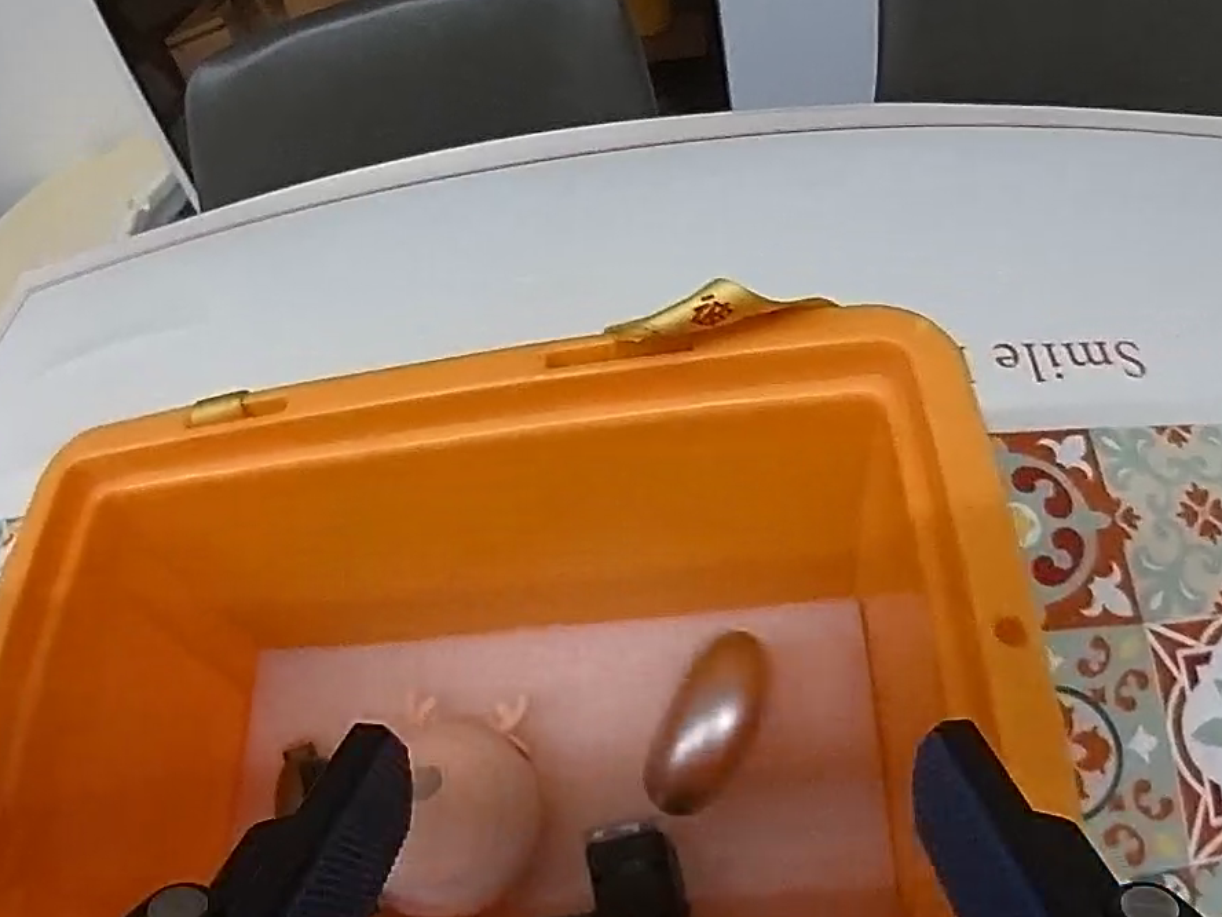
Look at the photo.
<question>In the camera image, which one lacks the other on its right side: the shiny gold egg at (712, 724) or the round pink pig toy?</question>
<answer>the shiny gold egg</answer>
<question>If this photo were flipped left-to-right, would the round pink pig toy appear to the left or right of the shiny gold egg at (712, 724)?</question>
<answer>right</answer>
